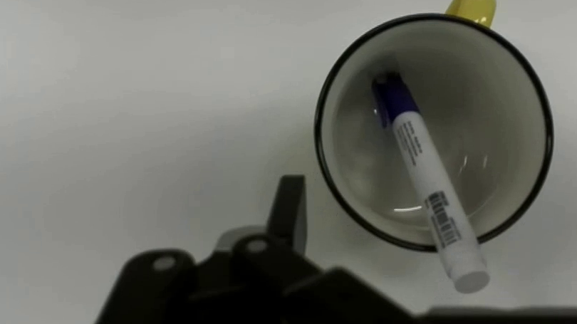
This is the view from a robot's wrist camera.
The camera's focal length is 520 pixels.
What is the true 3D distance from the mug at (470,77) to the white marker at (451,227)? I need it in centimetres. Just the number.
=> 8.3
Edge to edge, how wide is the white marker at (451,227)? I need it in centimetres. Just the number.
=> 1.4
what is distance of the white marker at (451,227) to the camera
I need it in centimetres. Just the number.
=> 18.9
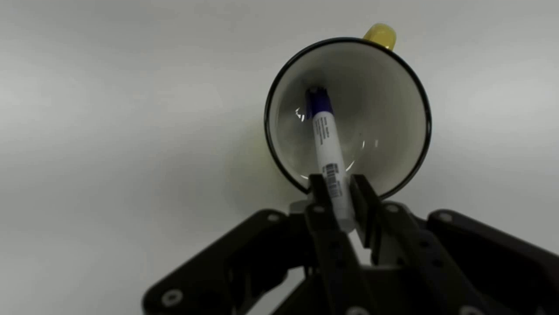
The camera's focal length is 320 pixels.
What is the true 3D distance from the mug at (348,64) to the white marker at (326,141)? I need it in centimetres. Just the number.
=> 5.3
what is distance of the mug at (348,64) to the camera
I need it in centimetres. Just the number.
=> 20.2
